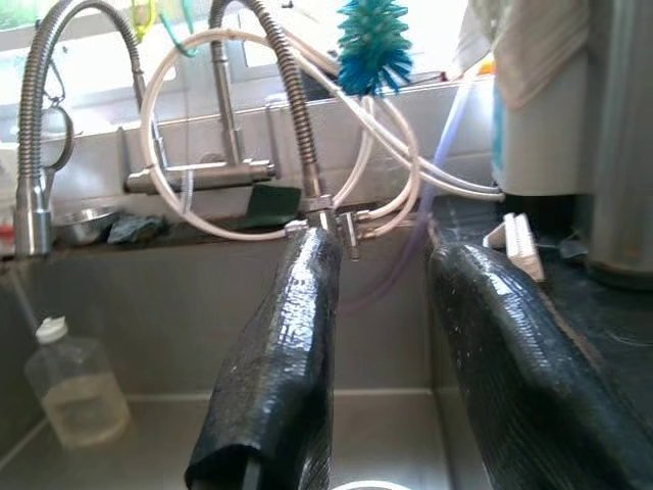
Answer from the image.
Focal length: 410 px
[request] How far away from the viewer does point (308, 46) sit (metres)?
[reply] approximately 0.339 metres
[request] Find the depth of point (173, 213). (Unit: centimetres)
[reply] approximately 51.5 centimetres
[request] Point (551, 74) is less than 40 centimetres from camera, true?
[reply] yep
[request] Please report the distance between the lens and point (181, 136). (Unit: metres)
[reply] approximately 0.497 metres
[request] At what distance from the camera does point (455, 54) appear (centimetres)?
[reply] approximately 43.4 centimetres
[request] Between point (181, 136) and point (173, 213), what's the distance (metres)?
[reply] approximately 0.097 metres
